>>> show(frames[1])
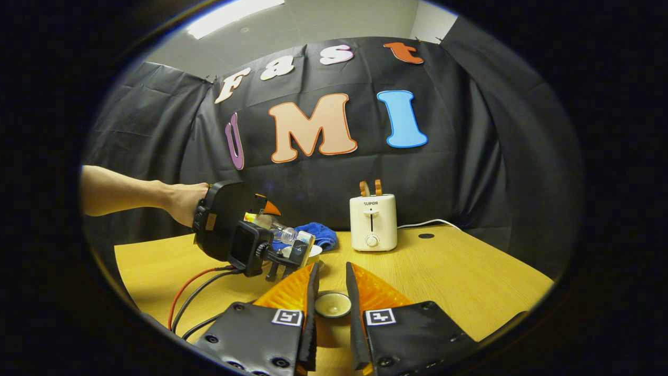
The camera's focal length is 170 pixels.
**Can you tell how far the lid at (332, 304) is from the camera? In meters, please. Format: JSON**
{"answer_m": 0.091}

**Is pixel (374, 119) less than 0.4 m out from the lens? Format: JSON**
{"answer": false}

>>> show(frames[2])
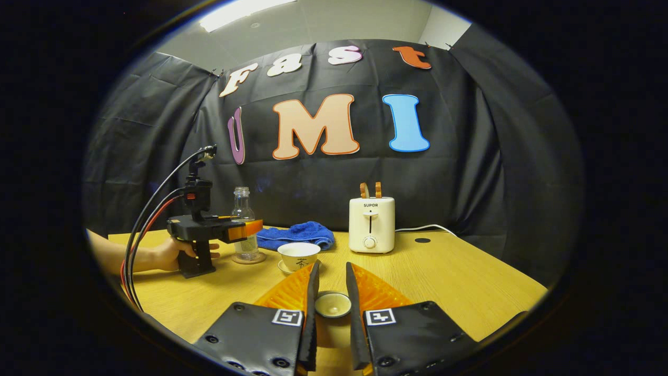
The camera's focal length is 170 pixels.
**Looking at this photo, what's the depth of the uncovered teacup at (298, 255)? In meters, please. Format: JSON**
{"answer_m": 0.297}

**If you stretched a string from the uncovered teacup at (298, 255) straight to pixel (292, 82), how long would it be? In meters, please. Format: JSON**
{"answer_m": 0.920}

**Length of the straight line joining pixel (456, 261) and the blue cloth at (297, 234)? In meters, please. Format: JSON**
{"answer_m": 0.480}

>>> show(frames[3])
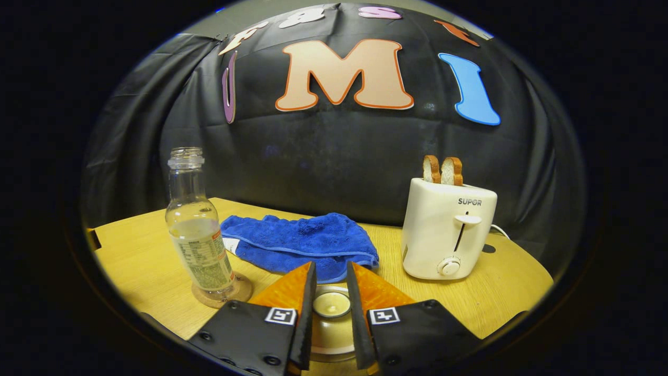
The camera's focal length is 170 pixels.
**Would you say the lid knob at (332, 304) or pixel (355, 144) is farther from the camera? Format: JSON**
{"answer": "pixel (355, 144)"}

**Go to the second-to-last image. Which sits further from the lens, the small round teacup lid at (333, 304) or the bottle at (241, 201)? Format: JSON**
{"answer": "bottle"}

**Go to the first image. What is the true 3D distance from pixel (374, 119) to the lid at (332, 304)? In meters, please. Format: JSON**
{"answer_m": 0.690}

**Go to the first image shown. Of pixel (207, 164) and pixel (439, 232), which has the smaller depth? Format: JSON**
{"answer": "pixel (439, 232)"}

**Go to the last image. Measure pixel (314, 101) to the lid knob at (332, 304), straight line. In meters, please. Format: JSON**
{"answer_m": 0.479}

